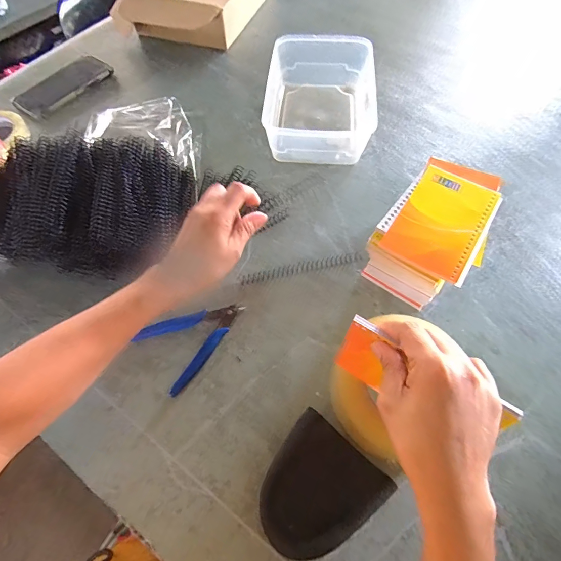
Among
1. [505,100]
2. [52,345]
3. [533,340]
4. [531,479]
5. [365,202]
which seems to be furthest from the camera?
[505,100]

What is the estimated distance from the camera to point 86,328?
31.3 centimetres

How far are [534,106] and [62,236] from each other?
747mm

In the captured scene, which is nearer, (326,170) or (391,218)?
(391,218)

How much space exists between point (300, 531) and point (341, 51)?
668 mm

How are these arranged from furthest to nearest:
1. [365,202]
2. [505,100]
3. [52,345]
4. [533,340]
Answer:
[505,100]
[365,202]
[533,340]
[52,345]

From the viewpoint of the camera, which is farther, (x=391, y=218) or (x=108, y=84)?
(x=108, y=84)

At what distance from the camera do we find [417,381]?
23.5cm

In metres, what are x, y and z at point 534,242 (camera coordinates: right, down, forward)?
(0.330, -0.050, 0.478)

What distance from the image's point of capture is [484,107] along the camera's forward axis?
2.030 feet

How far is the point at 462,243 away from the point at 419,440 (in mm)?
218

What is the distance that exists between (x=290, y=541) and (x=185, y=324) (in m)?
0.23

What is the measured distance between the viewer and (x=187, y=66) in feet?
2.36

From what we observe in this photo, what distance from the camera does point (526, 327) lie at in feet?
1.39

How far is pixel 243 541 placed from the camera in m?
0.33

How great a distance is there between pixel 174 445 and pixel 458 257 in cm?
34.0

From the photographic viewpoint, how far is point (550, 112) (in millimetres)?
612

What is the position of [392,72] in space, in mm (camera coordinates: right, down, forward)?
(209, -389, 679)

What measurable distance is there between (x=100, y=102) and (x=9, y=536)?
1.18 m

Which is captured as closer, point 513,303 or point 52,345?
point 52,345

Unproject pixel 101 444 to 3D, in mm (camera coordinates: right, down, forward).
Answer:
(-184, 168, 373)

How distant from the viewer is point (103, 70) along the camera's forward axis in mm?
664

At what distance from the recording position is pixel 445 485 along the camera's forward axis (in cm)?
21.3
